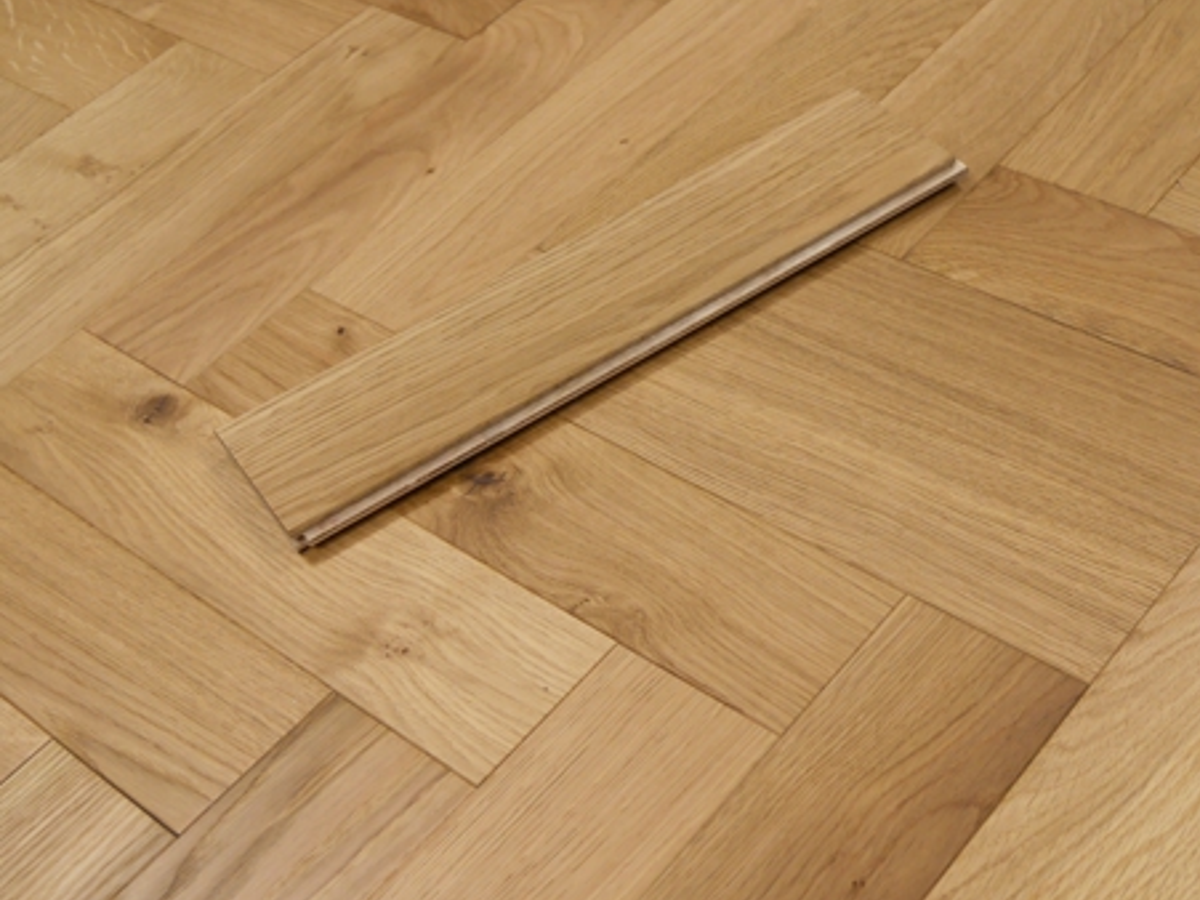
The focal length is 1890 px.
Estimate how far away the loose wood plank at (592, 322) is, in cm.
97.5
